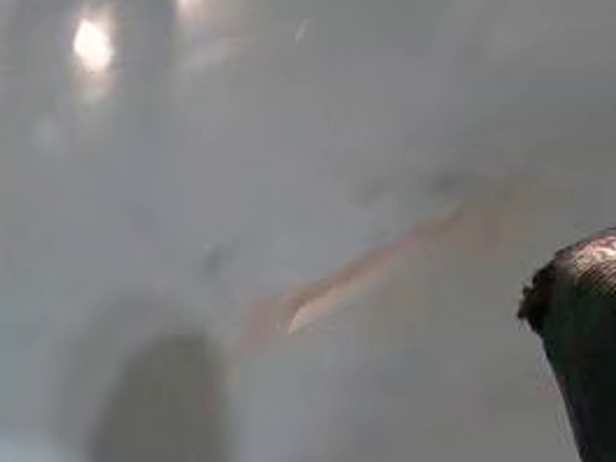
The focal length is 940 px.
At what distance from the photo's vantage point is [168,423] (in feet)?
0.525

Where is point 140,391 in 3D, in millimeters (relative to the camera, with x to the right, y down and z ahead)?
(-30, 28, 165)

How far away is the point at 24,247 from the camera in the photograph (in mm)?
194

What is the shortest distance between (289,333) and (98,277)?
0.132ft

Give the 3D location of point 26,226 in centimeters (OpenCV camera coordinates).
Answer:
(-6.1, -0.1, 20.0)

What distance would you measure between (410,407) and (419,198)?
0.075 metres

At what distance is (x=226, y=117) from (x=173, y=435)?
0.398ft

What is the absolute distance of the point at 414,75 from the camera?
0.305 meters

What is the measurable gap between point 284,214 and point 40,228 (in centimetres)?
5.6

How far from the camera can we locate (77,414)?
6.21 inches

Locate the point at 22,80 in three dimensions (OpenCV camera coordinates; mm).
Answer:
(-83, -44, 264)

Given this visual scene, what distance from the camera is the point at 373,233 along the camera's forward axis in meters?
0.220

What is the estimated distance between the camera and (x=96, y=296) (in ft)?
0.606

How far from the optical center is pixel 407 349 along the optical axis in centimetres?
18.7

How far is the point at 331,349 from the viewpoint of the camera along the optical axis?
18.4 centimetres

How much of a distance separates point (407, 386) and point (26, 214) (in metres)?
0.090

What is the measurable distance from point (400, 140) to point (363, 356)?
93mm

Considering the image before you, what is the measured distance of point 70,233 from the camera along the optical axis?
0.202 m
